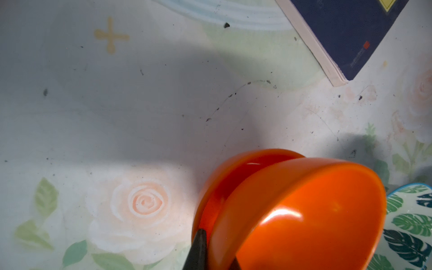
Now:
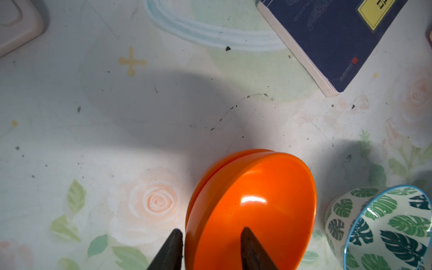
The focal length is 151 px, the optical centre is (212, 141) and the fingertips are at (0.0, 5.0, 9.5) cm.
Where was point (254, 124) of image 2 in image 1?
[254, 115]
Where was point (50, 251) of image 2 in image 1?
[17, 262]
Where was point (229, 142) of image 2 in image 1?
[227, 135]
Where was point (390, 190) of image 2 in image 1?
[401, 188]
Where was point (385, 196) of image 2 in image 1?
[393, 194]
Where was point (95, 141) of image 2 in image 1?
[67, 132]
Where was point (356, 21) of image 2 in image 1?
[370, 0]
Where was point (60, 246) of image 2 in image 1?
[29, 255]
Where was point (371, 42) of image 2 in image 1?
[384, 25]
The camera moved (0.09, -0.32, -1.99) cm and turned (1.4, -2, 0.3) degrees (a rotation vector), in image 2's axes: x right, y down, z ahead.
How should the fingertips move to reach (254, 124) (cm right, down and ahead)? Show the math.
In image 1: (254, 115)
Lens distortion: small
Corrected for the turn = (254, 115) rotated by (-1.4, 2, -0.3) degrees = (259, 118)
Disparity in y = 118 - 124 = -6 px, too small to triangulate
Depth: about 17.2 cm
Right of the camera = (x - centre x) * depth / focal length = (254 - 212) * 17.2 / 151 = 4.8 cm
Down from the camera = (y - centre y) * depth / focal length = (124 - 141) * 17.2 / 151 = -1.9 cm
Offset = (right, down, depth) - fingertips = (4.8, -1.9, 17.2) - (0.0, 5.0, 9.5) = (4.8, -6.9, 7.7) cm
Between the fingers? no
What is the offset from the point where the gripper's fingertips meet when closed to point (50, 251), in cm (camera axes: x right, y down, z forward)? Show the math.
In image 1: (17, 262)
Lens distortion: small
Corrected for the turn = (17, 262) rotated by (-1.4, 2, -0.3) degrees = (27, 264)
Disparity in x = 27 - 50 = -23 px
Pixels from centre = 27 - 212 = -185 px
Depth = (focal length * move right - pixels from centre * move ahead) / disparity = (151 * 0.09 - (-185) * (-1.99)) / (-23) = (13.59 - 368.15) / (-23) = -354.56 / (-23) = 15.4 cm
Right of the camera: about -16.5 cm
Down from the camera: about 10.6 cm
Offset = (right, down, depth) - fingertips = (-16.5, 10.6, 15.4) - (0.0, 5.0, 9.5) = (-16.5, 5.6, 5.9) cm
Between the fingers? no
